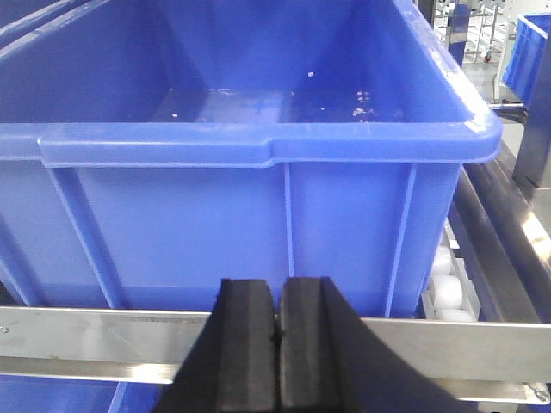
Query: How much farther away does the surface at (215, 42) sit than the surface at (65, 203) in mm? No need to be exact.
Result: Just about 396 mm.
Query: By how much does the camera's distance to the surface at (264, 247) exceed its distance to the surface at (362, 364) in mm? No need to be exact.
Result: Just about 205 mm.
Query: Which has more distance from the camera: the surface at (231, 309) or the surface at (95, 231)?
Result: The surface at (95, 231) sits farther back.
Query: depth of the surface at (18, 101)
Use mm. No need to be exact.
Result: Maybe 352 mm.
Query: Find the real distance, not the image one, between the surface at (264, 247) and the surface at (362, 364). Use mm. No need to be exact.
Result: roughly 207 mm
